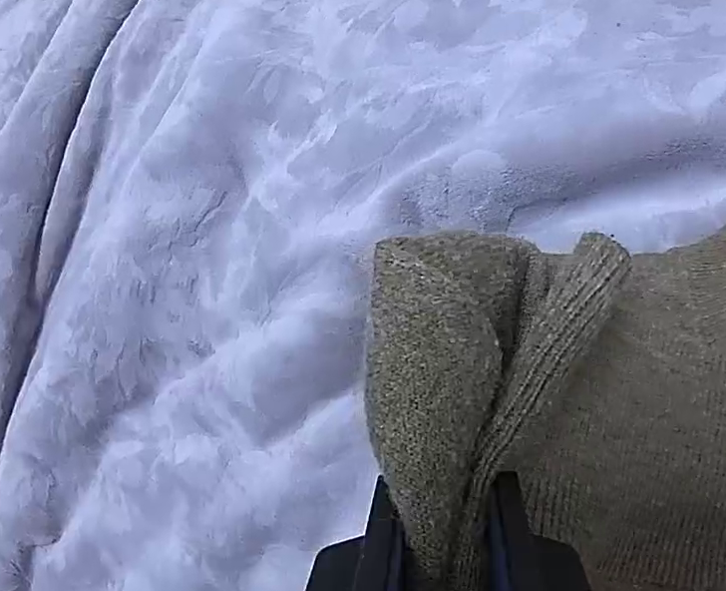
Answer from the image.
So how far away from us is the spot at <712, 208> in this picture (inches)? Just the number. 8.0
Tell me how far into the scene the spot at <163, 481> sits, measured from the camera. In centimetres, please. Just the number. 32.9
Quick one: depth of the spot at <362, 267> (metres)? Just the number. 0.294
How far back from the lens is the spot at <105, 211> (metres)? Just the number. 0.461
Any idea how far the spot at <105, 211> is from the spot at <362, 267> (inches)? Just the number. 10.7
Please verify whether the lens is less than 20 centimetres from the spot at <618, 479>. Yes.
